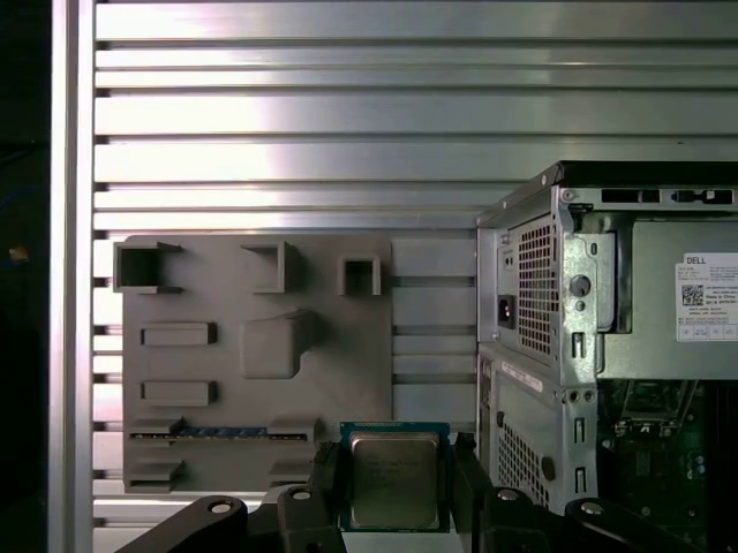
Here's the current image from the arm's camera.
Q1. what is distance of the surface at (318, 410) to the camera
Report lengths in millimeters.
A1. Maybe 370 millimeters.

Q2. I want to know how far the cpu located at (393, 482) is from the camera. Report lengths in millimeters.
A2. It's 147 millimeters away.

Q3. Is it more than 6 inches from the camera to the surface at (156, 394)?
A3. yes

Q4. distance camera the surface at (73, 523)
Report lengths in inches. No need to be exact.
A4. 15 inches, roughly.

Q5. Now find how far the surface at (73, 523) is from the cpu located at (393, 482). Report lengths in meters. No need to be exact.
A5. Best guess: 0.37 meters.

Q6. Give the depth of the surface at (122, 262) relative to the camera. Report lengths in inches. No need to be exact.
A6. The camera is 13 inches from the surface at (122, 262).

